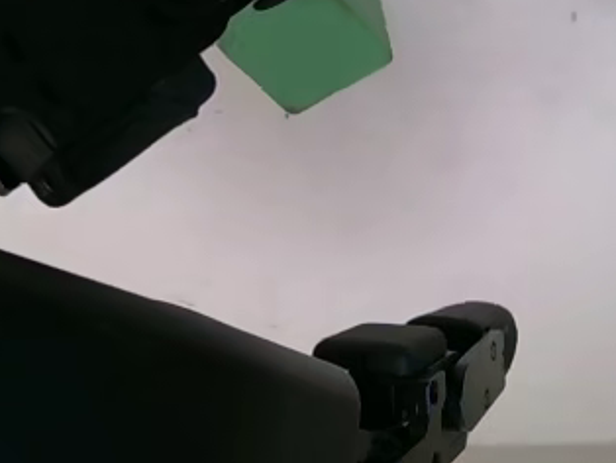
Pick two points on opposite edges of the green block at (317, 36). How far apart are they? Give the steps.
Actual size ≈ 5.8 cm
Edges: (249, 76), (381, 0)
Size in pixels = sqrt((381 - 249)^2 + (76 - 0)^2) = 152 px
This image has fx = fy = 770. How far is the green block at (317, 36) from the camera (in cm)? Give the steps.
Depth = focal length * actual size / size in pixels = 770 * 5.8 / 152 = 29.4 cm
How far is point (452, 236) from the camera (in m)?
0.46
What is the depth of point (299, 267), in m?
0.48
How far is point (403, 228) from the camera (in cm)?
44.8
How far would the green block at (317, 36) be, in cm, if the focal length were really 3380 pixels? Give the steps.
Depth = focal length * actual size / size in pixels = 3380 * 5.8 / 152 = 129.0 cm
